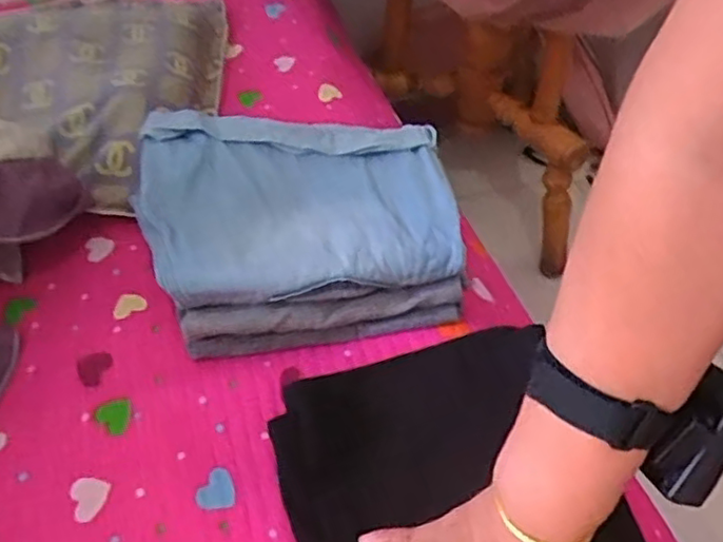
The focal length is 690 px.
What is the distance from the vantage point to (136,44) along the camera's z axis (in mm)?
819

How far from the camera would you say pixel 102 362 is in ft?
1.934

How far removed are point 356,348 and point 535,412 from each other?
0.889ft

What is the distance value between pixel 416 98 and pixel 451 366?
0.838 m

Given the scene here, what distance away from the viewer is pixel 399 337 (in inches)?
23.88

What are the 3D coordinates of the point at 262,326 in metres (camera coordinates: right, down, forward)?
(-0.082, 0.046, 0.576)

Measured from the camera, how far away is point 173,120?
0.643 meters

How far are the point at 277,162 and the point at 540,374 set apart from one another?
37.1cm

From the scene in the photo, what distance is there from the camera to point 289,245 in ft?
1.887

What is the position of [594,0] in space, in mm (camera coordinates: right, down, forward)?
(310, -358, 912)

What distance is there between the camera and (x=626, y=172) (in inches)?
11.16

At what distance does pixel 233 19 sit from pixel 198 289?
0.552 m

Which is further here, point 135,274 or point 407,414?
point 135,274

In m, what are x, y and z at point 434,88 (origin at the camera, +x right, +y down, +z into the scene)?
(0.135, -0.337, 1.267)

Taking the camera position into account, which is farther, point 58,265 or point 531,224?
point 531,224

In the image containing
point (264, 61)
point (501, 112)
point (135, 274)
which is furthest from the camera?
point (501, 112)

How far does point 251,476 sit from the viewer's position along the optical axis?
51.4cm

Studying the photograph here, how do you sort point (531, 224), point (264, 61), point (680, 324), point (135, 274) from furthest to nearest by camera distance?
point (531, 224) → point (264, 61) → point (135, 274) → point (680, 324)

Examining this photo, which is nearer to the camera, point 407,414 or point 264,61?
point 407,414

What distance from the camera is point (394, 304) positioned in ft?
1.933

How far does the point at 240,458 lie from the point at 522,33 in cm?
96.9

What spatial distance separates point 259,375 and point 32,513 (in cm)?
19.5

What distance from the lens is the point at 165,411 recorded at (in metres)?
0.554
